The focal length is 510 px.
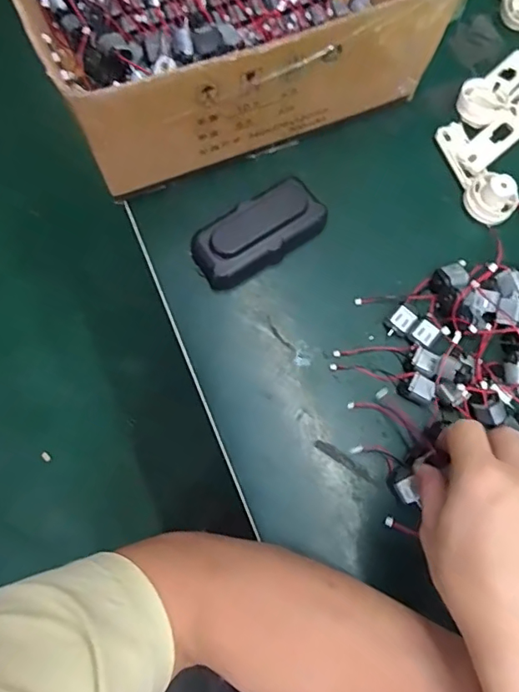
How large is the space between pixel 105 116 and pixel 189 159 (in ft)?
0.28

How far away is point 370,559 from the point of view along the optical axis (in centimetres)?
35.4

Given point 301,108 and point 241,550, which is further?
point 301,108

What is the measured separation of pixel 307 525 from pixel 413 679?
0.11 m

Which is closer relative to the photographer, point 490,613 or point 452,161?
point 490,613

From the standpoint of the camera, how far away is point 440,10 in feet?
1.18

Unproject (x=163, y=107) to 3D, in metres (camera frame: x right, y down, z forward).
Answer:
(-0.062, -0.156, 0.336)

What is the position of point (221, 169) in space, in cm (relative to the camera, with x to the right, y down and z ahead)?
(-3.2, -14.6, 42.6)

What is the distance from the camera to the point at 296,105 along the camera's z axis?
38.8 centimetres

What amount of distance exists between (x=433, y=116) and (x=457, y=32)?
0.11 m

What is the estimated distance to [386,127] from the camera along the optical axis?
44.9 centimetres

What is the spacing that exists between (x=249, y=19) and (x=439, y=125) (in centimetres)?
18.7

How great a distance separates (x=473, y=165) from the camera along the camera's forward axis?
431 millimetres

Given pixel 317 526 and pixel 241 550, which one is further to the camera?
pixel 317 526

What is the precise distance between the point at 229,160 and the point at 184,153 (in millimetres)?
48

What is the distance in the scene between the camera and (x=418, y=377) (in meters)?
0.37

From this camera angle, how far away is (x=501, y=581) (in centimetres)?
24.0

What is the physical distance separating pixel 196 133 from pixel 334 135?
0.439 ft

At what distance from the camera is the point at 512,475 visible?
0.890 feet

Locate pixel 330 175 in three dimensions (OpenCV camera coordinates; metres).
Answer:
(0.061, -0.145, 0.439)

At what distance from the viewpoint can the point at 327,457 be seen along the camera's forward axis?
14.71 inches

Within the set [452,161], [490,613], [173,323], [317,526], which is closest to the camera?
[490,613]

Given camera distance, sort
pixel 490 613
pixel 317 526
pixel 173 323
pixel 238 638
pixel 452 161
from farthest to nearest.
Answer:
pixel 452 161 → pixel 173 323 → pixel 317 526 → pixel 238 638 → pixel 490 613
